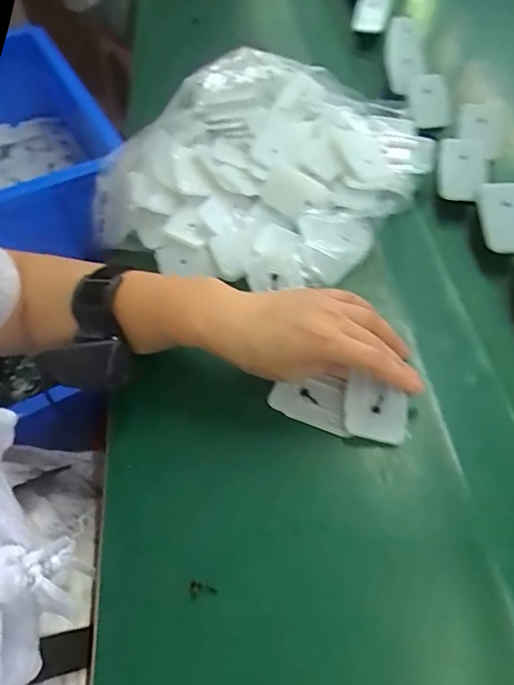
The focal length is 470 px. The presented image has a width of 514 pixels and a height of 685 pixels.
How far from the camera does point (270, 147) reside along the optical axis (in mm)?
468

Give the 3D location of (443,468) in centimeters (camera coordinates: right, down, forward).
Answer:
(12.7, 8.6, 32.3)

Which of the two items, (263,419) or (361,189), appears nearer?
(263,419)

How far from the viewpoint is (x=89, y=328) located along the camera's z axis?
34.1 centimetres

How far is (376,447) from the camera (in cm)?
33.4

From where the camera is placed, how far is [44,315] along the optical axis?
1.213ft

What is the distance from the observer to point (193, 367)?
36.2 cm

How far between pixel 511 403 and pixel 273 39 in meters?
0.839

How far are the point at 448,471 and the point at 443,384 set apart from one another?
81mm

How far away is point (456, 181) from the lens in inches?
20.22

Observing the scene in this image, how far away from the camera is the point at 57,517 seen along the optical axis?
360 mm

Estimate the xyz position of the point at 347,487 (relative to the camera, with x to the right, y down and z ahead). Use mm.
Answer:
(65, 104, 339)

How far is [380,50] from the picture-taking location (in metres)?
0.571

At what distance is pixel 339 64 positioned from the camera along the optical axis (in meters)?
0.619

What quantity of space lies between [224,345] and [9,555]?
0.167 metres

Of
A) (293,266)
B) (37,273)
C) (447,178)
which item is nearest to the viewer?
(37,273)

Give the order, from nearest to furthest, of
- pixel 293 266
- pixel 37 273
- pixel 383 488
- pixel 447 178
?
1. pixel 383 488
2. pixel 37 273
3. pixel 293 266
4. pixel 447 178

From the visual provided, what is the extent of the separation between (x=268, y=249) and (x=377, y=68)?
29.9 cm

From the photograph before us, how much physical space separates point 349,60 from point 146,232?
0.364m

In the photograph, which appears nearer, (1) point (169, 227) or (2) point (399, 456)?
(2) point (399, 456)

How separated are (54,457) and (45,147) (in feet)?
1.489

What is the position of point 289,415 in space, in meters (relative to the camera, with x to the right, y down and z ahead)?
(0.024, 0.055, 0.355)

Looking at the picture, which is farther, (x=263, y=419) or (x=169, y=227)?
(x=169, y=227)
